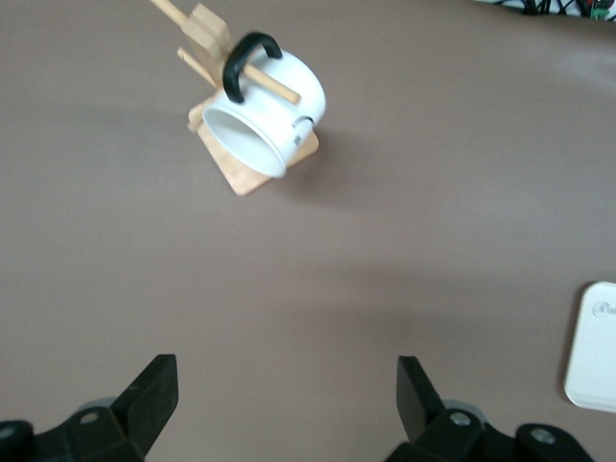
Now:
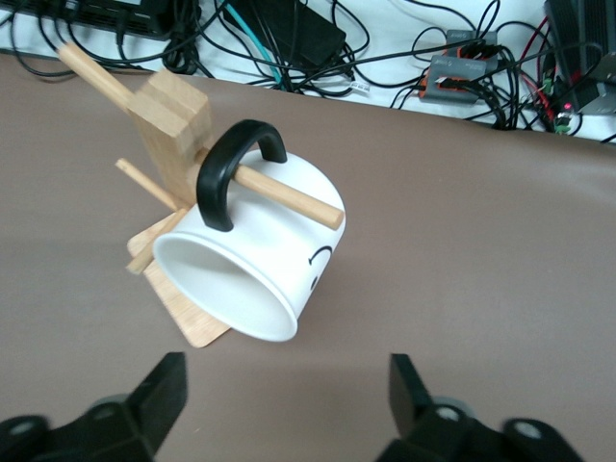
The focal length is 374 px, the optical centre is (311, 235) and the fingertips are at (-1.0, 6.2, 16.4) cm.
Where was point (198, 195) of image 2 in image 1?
[224, 82]
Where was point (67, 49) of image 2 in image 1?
out of view
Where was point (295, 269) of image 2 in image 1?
[283, 130]
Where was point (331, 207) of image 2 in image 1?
[293, 92]
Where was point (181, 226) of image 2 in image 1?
[217, 100]
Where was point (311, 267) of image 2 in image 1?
[295, 130]
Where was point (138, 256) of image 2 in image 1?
[195, 119]
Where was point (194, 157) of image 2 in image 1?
[221, 57]
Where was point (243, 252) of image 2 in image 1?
[252, 119]
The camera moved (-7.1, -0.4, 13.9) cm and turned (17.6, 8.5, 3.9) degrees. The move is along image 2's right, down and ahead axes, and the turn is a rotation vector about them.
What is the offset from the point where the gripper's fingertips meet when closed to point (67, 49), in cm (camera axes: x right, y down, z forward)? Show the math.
Same point in image 1: out of view, so can't triangulate
Depth ≈ 17.9 cm
Right of the camera ≈ -11.8 cm
Down from the camera ≈ -9.0 cm
Offset = (right, down, depth) - fingertips = (-11.8, -9.0, 17.9) - (-1.0, 6.2, 16.4) = (-10.8, -15.2, 1.5) cm
Between the fingers? no
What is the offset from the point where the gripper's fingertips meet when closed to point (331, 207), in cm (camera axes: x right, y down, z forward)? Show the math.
Same point in image 1: (293, 92)
Lens distortion: small
Corrected for the turn = (293, 92) rotated by (-17.6, -8.5, -3.9) degrees = (234, 215)
Disparity in x = 234 - 331 = -97 px
Pixels from centre = 234 - 311 = -77 px
Depth = (focal length × move right - pixels from centre × move ahead) / disparity = (374 × (-7.1) - (-77) × 13.9) / (-97) = (-2655.4 - (-1070.3)) / (-97) = -1585.1 / (-97) = 16.3 cm
Right of the camera = (x - centre x) × depth / focal length = (331 - 311) × 16.3 / 374 = 0.9 cm
Down from the camera = (y - centre y) × depth / focal length = (207 - 235) × 16.3 / 374 = -1.2 cm
Offset = (right, down, depth) - fingertips = (0.9, -1.2, 16.3) - (-1.0, 6.2, 16.4) = (1.9, -7.4, -0.1) cm
Between the fingers? no
